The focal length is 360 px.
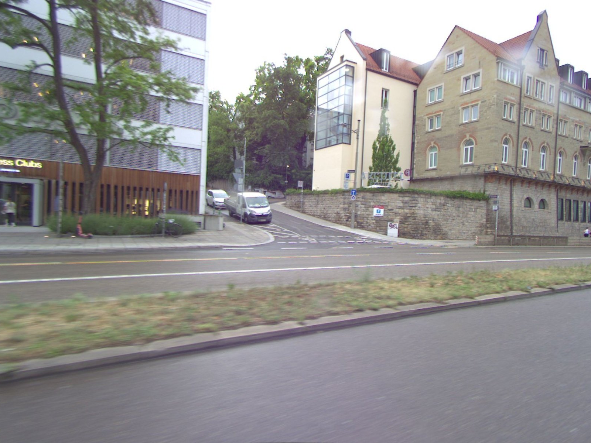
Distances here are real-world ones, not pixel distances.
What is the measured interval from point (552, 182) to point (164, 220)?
1527 inches

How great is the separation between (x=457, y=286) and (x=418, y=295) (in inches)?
59.1

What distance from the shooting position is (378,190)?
2972 cm

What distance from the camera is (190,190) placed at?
94.7 feet

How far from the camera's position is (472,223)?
3273 centimetres

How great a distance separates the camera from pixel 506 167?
1380 inches

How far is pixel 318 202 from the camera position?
34.7 meters

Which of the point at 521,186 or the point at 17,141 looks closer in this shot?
the point at 17,141

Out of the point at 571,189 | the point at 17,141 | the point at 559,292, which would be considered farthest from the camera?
the point at 571,189

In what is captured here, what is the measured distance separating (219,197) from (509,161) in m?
28.4

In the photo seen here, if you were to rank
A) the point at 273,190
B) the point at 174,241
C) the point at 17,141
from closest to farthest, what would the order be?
the point at 174,241 → the point at 17,141 → the point at 273,190

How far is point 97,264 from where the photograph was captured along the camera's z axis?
10.2 metres

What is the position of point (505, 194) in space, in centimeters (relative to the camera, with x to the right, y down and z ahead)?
(2006, -249, 3485)

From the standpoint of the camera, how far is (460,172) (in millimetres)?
35324

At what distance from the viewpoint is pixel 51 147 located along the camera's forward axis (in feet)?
77.1

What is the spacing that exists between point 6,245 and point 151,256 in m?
5.61

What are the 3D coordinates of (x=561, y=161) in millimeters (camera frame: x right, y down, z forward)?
(28969, -6336, 39835)

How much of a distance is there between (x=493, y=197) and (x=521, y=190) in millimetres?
11181

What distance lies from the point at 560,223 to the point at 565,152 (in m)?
7.54

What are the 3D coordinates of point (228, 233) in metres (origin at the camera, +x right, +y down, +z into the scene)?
(-4.05, 0.67, 21.74)

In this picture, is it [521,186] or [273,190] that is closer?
[521,186]

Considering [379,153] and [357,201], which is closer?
[357,201]

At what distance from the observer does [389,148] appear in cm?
3463
